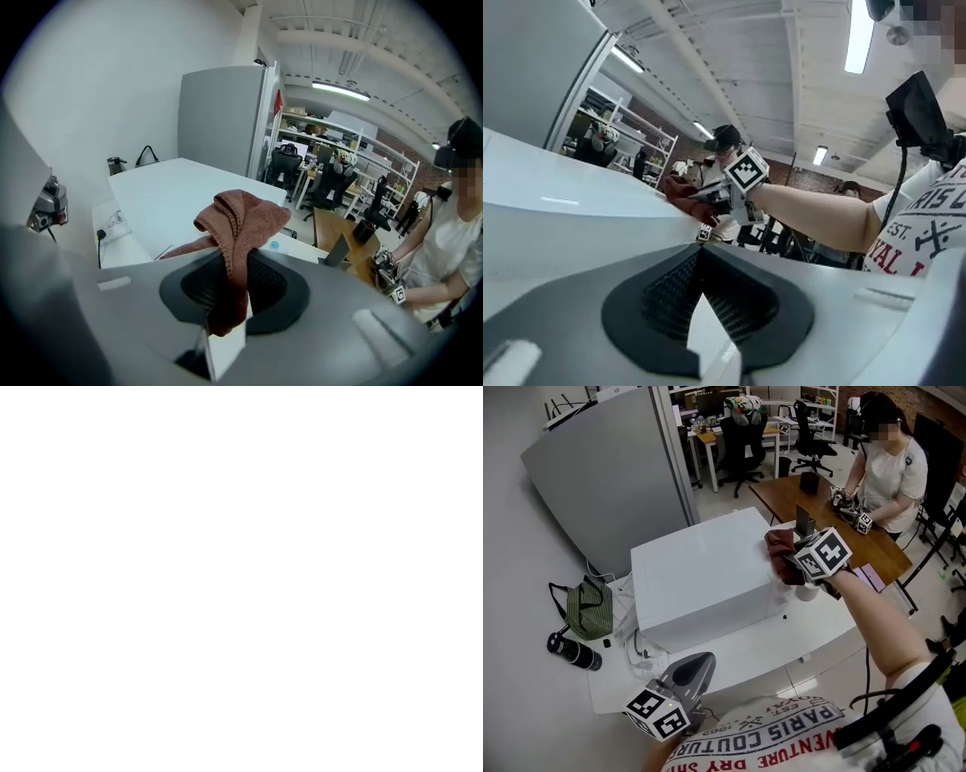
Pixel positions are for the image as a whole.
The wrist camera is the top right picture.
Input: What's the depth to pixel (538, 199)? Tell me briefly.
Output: 0.109 m from the camera.
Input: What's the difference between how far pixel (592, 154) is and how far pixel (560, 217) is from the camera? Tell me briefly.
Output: Around 1.425 m, I think.
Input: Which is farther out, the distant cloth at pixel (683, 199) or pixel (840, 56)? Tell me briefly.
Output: Farther: pixel (840, 56)
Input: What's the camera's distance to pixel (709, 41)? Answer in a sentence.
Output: It's about 1.805 m away.
